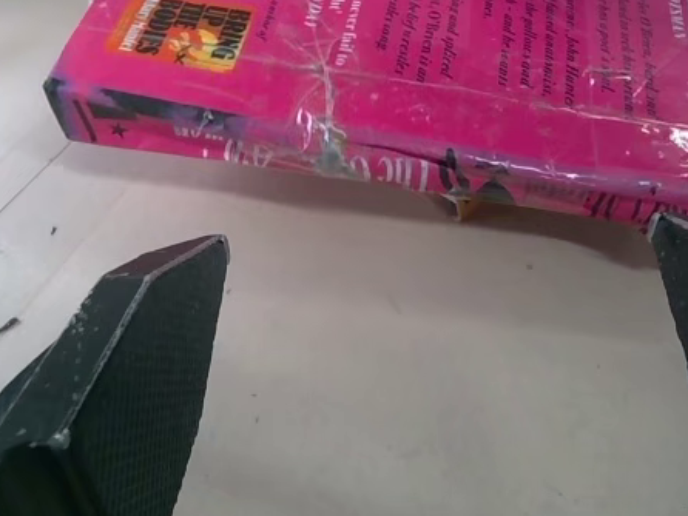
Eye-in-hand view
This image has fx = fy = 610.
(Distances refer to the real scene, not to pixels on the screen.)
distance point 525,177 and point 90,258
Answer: Approximately 13.5 cm.
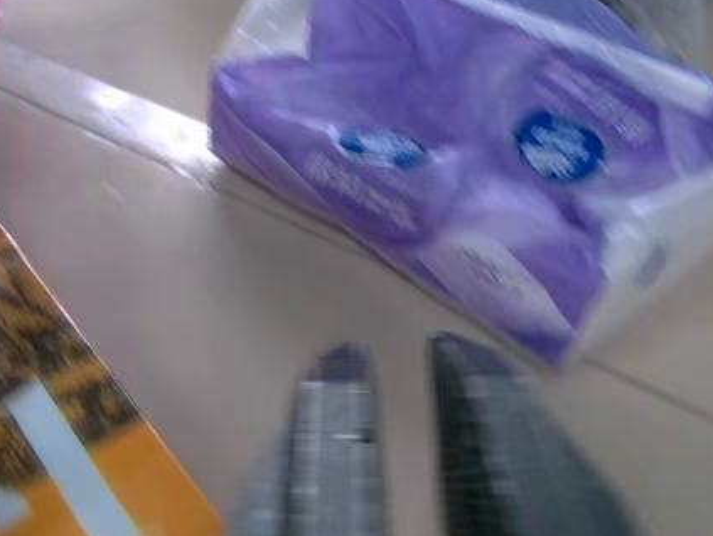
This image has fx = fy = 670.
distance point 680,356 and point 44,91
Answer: Approximately 19.2 cm.
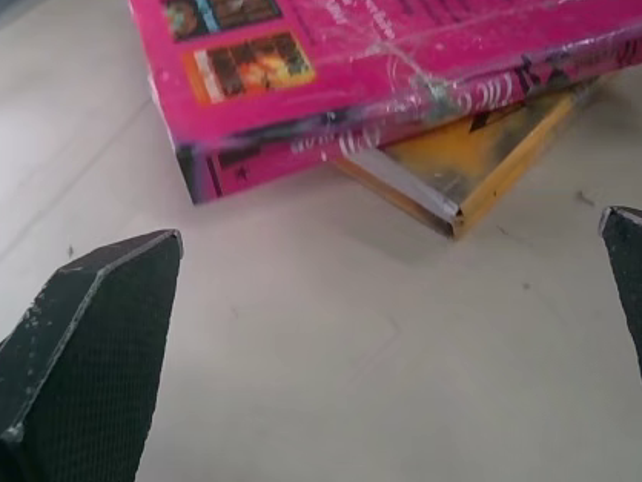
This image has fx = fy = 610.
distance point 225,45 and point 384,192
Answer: Approximately 7.2 cm.
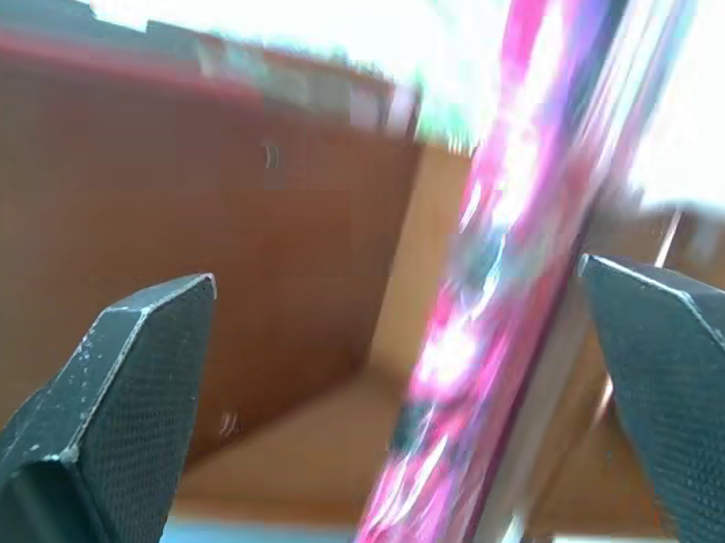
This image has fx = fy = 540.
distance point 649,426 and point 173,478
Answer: Approximately 7.4 cm.
